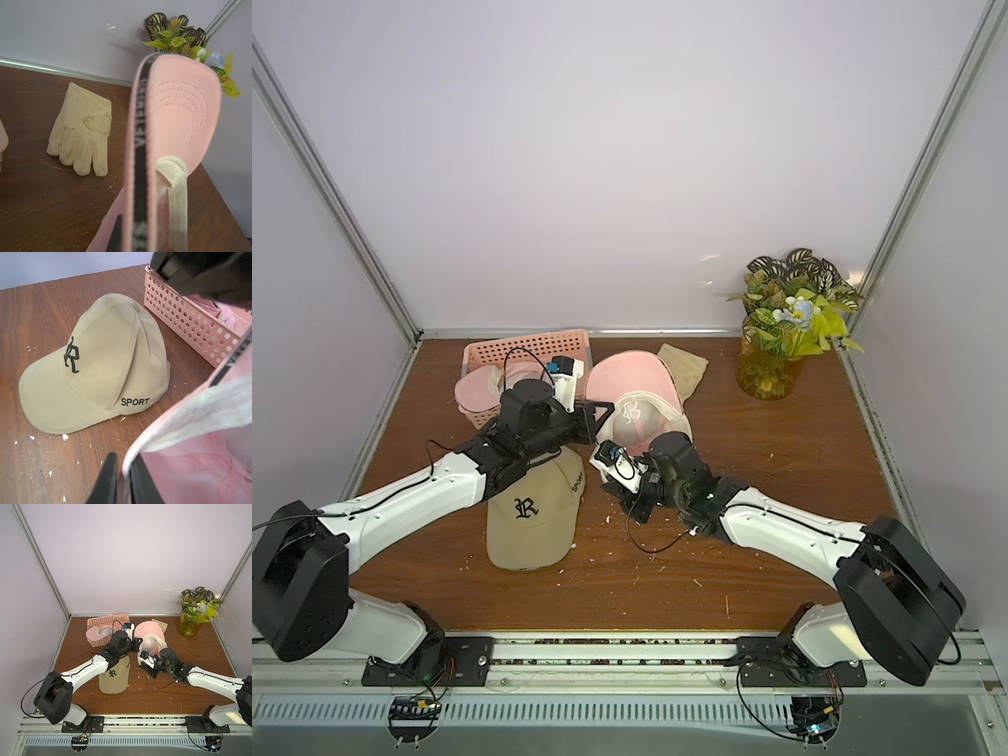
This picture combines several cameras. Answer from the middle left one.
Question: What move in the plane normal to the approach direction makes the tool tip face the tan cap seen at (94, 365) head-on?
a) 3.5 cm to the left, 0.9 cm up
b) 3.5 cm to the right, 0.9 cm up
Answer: a

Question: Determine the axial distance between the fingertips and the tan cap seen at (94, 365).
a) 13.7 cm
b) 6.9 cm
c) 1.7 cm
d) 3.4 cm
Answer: a

